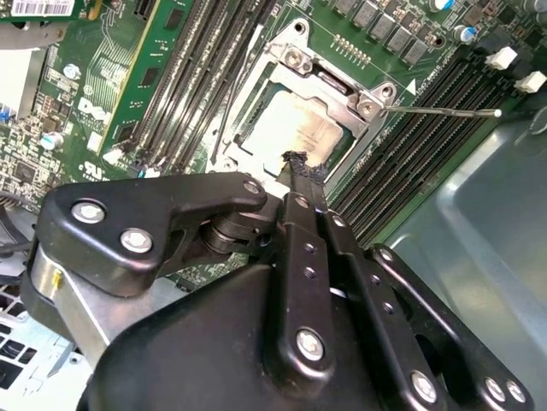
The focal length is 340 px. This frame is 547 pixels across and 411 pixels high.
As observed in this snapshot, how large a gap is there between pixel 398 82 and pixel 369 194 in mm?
65

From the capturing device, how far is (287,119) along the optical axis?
181 millimetres

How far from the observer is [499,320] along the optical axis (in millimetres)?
133

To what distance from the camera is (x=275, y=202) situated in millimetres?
127

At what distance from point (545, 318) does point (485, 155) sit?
10.0cm

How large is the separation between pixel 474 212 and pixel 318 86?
0.341 ft

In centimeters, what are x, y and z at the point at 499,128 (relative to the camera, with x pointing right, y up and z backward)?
(12.5, 4.2, -18.4)

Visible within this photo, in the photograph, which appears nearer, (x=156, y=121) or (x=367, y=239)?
(x=156, y=121)

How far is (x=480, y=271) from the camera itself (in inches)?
5.97

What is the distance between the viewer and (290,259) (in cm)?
8.5

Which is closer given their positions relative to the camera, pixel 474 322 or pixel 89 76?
pixel 474 322

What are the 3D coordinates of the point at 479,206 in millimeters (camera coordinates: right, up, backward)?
(107, -2, -174)

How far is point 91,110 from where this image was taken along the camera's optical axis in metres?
0.19

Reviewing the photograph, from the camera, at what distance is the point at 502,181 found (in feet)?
0.56

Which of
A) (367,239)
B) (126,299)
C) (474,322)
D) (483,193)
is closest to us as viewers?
(126,299)

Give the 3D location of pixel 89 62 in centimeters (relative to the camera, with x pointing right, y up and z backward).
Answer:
(-9.8, 7.6, -17.9)

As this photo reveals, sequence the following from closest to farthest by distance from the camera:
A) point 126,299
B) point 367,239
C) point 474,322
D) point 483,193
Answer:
point 126,299 → point 474,322 → point 483,193 → point 367,239

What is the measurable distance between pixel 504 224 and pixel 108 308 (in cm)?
16.6

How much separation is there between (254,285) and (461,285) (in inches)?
4.77

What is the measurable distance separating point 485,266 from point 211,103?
0.16 metres

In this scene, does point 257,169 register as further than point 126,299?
Yes

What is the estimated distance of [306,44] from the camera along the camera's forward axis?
0.552ft

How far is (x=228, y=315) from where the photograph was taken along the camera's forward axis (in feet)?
0.23
